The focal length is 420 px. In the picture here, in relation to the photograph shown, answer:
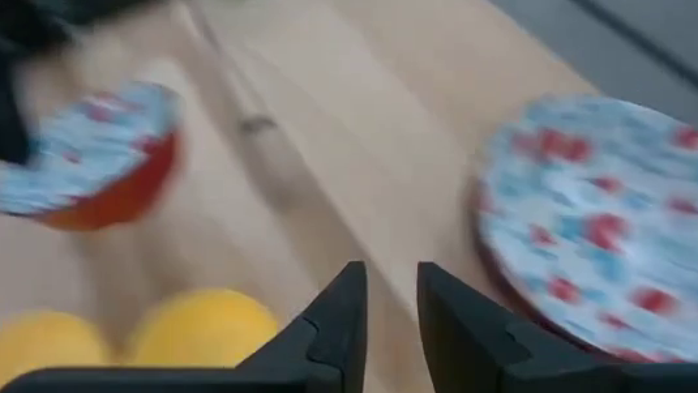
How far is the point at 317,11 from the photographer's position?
33.4 centimetres

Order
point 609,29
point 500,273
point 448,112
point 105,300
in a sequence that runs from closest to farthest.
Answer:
point 500,273 < point 448,112 < point 105,300 < point 609,29

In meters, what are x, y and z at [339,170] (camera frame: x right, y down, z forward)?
(-0.006, -0.016, 0.265)

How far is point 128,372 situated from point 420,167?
0.24 m

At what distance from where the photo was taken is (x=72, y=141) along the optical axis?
0.30 meters

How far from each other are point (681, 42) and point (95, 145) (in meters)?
2.07

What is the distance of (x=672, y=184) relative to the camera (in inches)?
7.75

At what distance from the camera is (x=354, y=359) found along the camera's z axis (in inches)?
2.73

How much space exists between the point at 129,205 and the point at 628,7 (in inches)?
83.54

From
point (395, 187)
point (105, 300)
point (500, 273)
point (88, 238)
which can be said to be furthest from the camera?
point (88, 238)

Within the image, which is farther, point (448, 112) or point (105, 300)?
point (105, 300)

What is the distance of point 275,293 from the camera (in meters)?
0.38

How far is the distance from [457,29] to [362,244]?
0.614 feet

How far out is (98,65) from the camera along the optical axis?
52.0 cm

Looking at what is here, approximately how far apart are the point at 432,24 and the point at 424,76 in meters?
0.05

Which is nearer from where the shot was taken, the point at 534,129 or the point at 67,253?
the point at 534,129

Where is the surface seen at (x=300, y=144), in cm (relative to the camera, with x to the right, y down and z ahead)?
(-3.1, -3.4, 27.5)

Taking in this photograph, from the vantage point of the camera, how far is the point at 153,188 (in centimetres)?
25.2

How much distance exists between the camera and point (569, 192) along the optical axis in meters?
0.22

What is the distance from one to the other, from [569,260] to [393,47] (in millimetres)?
192

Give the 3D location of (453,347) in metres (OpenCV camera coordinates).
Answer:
(0.019, 0.028, 0.078)

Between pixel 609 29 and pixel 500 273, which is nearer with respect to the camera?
pixel 500 273

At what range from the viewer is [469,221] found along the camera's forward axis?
246mm
